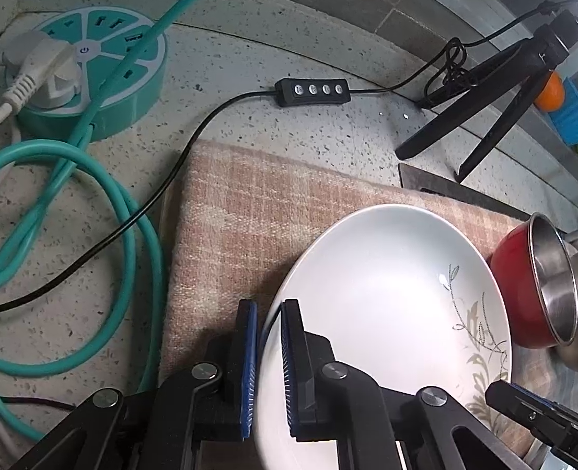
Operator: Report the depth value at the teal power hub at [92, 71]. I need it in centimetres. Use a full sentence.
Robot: Along the camera's viewing axis, the teal power hub at [92, 71] is 15.1cm out.
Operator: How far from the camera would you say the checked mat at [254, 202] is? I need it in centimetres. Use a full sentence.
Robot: The range from the camera to the checked mat at [254, 202] is 16.6cm.
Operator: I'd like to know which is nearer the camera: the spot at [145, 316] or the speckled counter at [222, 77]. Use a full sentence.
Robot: Out of the spot at [145, 316] and the speckled counter at [222, 77], closest to the camera is the spot at [145, 316].
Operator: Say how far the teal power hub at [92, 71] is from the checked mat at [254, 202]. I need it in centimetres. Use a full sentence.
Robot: In the real scene, the teal power hub at [92, 71] and the checked mat at [254, 202] are separated by 13.2cm, point to point.
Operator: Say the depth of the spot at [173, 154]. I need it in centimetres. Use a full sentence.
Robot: The estimated depth of the spot at [173, 154] from the camera is 18.8cm.
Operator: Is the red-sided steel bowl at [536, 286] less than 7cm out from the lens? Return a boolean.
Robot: False
